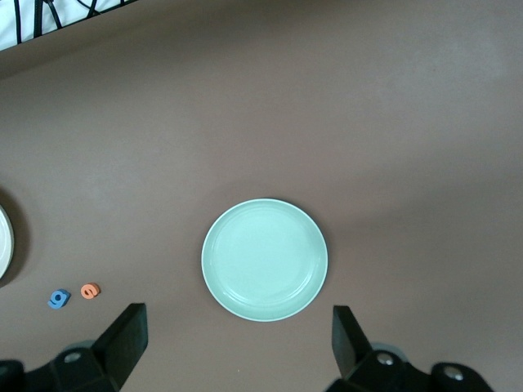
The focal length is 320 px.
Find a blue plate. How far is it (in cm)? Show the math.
Location: (264, 253)
Edges: (202, 260), (327, 260)
Size in pixels = 327 - 202 = 125 px
Real size ≈ 19.8 cm
Depth = focal length × real size / size in pixels = 320 × 19.8 / 125 = 50.7 cm
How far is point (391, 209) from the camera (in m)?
0.509
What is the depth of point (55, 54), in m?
0.494
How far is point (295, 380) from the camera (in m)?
0.542
